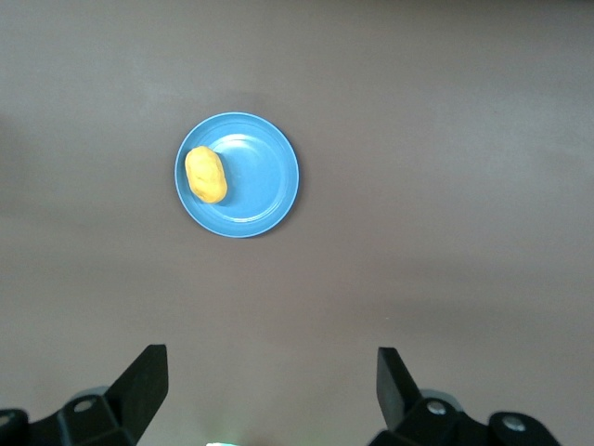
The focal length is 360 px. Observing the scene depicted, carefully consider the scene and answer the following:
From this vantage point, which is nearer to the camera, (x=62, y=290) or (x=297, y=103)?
(x=297, y=103)

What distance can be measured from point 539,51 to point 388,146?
0.273 m

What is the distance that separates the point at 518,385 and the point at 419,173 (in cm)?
43.5

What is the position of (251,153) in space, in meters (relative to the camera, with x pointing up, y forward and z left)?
(0.115, 0.585, 0.077)

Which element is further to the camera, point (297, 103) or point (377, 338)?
point (377, 338)

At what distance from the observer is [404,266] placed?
0.618m

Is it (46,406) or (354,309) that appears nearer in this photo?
(354,309)

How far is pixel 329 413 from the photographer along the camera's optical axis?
2.200ft

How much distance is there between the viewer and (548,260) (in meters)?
0.612

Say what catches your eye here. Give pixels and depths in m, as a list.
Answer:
- light-blue plate (260, 177): 0.591 m
- yellow potato (205, 174): 0.543 m

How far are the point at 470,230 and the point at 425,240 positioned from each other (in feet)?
0.251

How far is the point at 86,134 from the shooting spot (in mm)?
591

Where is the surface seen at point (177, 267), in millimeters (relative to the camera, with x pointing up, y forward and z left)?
(-75, 627, 213)

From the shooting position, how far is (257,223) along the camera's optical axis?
600 millimetres

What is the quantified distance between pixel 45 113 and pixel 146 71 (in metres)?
0.184

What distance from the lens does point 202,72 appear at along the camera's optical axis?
57.0 cm

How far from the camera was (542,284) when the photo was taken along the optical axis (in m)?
0.619

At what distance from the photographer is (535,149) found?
1.905 ft
